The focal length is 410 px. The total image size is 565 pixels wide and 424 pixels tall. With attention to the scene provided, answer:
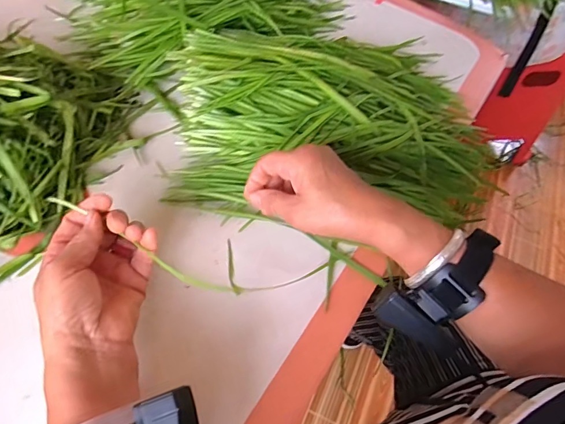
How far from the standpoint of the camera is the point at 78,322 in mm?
285

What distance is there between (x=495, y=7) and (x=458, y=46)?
15.0 cm

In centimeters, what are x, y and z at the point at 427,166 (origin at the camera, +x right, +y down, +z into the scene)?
(16.1, -5.1, 45.5)

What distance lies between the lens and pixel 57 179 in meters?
0.398

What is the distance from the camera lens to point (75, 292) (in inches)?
11.38

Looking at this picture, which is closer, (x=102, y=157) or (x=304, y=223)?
(x=304, y=223)

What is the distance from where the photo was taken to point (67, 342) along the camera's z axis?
278 millimetres

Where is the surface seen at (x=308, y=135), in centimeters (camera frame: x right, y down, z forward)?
(2.7, -8.0, 43.1)

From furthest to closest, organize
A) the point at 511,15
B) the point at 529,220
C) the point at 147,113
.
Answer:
the point at 529,220 → the point at 511,15 → the point at 147,113

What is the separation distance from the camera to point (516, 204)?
138.6 cm

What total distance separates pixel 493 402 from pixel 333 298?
175 mm

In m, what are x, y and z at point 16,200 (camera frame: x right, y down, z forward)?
(-0.235, -0.010, 0.362)

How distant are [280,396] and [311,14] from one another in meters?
0.527

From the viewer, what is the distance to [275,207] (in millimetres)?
353

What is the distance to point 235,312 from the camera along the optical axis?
37.0 cm

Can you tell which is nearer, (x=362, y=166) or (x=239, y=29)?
(x=362, y=166)

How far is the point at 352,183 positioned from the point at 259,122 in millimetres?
146

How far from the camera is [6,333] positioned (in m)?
0.345

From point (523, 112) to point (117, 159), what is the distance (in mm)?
1328

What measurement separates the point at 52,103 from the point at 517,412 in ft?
1.459

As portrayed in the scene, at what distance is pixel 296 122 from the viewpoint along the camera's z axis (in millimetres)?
429

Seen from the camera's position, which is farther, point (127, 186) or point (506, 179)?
point (506, 179)

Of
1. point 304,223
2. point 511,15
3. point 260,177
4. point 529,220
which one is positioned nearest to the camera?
point 304,223
